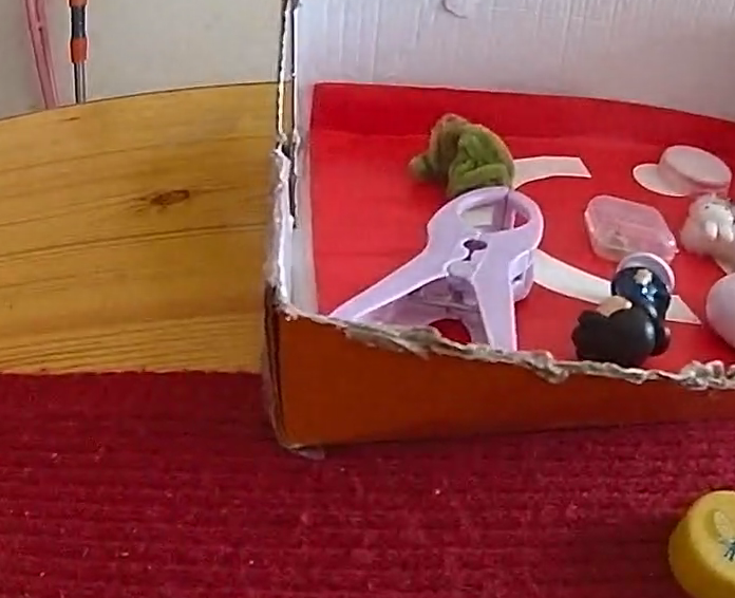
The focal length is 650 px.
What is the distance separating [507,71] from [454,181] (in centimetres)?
9.4

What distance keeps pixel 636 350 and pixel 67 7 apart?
1.298 meters

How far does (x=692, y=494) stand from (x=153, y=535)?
140mm

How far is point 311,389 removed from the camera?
148mm

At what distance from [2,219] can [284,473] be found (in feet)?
0.726

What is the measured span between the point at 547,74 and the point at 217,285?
0.653ft

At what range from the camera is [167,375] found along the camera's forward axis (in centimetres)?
18.8

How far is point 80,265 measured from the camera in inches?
9.61

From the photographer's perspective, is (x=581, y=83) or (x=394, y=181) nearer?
(x=394, y=181)

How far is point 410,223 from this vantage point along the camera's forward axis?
251 millimetres

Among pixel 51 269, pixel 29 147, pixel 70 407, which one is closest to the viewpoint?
pixel 70 407

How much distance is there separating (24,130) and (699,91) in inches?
16.10

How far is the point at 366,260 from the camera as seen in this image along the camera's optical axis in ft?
0.747

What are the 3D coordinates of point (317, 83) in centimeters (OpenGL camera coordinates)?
(-2.7, 10.5, -30.4)

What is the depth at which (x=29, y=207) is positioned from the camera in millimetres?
290

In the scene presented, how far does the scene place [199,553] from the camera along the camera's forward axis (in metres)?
0.139

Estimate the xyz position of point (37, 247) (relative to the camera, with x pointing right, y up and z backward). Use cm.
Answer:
(-14.4, 3.0, -25.9)

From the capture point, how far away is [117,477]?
156mm

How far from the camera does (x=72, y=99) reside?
1.188m

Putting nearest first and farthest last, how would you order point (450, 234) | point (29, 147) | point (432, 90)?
1. point (450, 234)
2. point (432, 90)
3. point (29, 147)

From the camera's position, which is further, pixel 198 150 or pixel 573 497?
pixel 198 150

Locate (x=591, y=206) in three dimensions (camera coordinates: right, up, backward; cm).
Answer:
(8.7, 3.9, -24.7)

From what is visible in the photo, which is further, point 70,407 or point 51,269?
point 51,269
